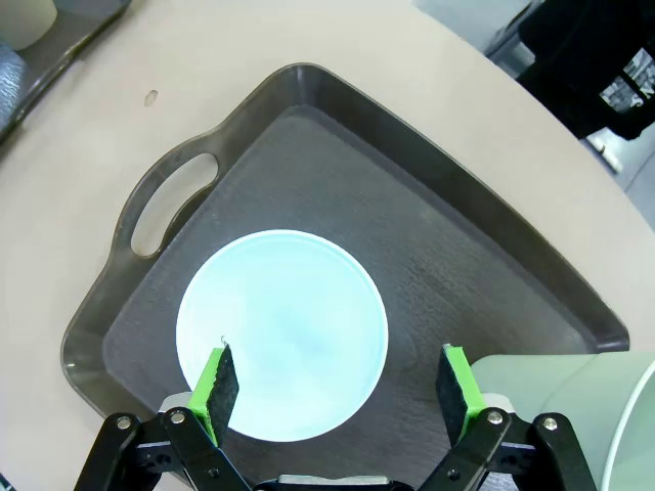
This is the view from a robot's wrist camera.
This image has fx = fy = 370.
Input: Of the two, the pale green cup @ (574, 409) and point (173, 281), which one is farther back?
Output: Point (173, 281).
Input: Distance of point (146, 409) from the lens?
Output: 22.0 cm.
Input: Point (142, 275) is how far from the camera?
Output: 23.3 cm.
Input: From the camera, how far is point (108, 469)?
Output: 6.7 cm.
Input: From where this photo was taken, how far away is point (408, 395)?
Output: 24.4 cm.
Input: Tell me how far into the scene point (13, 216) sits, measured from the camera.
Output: 22.8 cm.
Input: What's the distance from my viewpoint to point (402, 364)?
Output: 24.7 cm.
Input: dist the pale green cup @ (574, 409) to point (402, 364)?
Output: 13.6 cm.
